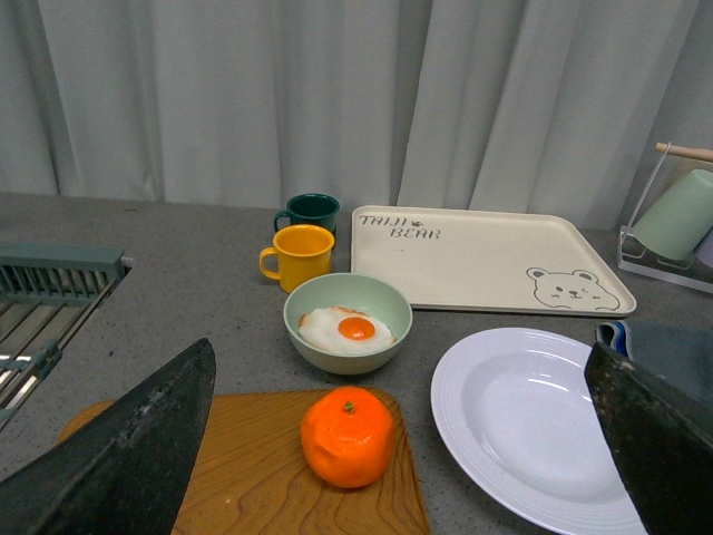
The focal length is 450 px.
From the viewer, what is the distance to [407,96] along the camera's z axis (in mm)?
672

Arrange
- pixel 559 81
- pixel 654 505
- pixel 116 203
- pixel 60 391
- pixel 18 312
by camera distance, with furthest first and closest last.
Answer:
pixel 116 203, pixel 559 81, pixel 18 312, pixel 60 391, pixel 654 505

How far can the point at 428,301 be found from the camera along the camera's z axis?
0.567 metres

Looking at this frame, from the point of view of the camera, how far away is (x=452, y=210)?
0.756 metres

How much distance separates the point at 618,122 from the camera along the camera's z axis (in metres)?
0.660

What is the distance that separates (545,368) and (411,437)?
0.167 meters

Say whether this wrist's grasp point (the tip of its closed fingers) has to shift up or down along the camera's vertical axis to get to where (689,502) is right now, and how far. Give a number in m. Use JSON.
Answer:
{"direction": "down", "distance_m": 0.019}

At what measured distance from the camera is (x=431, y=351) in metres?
0.498

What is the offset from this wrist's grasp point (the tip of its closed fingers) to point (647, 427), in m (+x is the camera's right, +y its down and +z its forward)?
(0.043, 0.009, -0.022)

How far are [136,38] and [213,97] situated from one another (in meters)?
0.134

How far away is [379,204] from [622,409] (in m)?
0.686

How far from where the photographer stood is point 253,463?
358 mm

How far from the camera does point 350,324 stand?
483mm

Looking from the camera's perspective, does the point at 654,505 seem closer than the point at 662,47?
Yes

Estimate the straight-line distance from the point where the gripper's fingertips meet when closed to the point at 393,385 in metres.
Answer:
0.366

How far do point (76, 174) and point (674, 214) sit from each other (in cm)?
93.5

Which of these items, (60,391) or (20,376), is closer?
(60,391)

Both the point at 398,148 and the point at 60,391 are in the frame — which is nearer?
the point at 60,391

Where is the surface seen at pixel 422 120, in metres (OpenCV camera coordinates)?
(0.101, -0.230, 0.669)

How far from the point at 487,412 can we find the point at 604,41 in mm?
538

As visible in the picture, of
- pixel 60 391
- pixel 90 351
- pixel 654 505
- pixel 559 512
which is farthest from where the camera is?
pixel 90 351

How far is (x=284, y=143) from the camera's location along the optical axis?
722 mm

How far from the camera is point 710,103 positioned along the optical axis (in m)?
0.660

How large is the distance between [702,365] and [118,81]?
86.1cm

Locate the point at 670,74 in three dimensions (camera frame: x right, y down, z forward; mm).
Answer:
(453, -288, 635)

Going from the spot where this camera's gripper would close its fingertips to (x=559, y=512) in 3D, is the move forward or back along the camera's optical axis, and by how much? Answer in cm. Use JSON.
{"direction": "forward", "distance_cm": 22.0}

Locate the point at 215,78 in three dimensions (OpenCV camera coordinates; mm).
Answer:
(-209, -291, 658)
